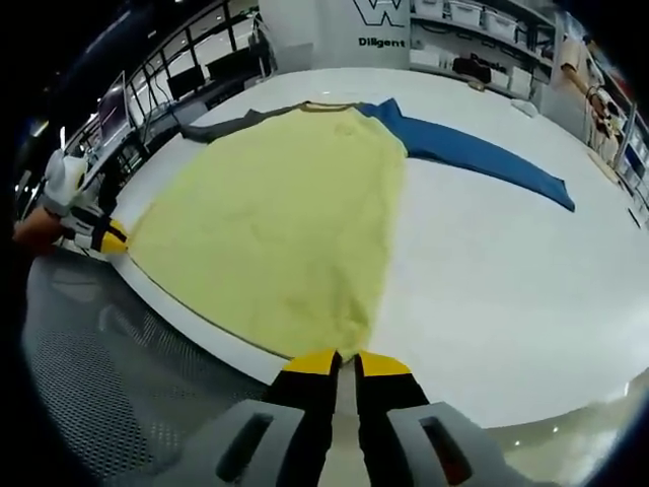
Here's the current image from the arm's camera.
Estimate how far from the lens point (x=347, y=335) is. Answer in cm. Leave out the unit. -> 12.9
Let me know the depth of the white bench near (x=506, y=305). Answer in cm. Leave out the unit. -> 12.4
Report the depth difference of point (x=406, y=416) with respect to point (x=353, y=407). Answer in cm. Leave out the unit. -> -5.4
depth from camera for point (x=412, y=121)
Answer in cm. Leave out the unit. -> 28.7
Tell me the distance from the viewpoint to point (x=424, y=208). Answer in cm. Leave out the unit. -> 18.3
